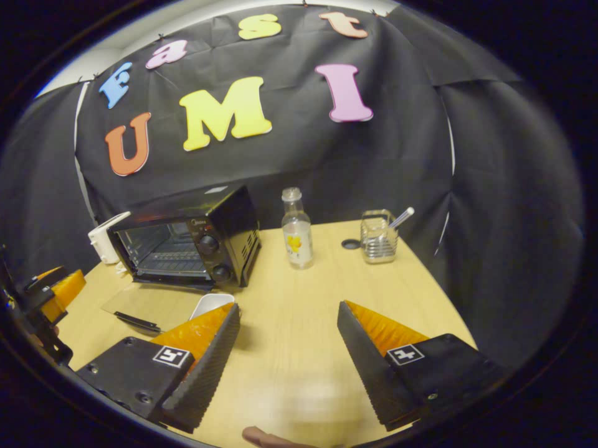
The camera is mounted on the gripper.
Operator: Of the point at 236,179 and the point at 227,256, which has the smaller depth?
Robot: point at 227,256
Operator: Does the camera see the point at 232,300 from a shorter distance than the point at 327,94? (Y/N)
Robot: Y
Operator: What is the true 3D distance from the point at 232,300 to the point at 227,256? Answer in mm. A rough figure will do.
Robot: 97
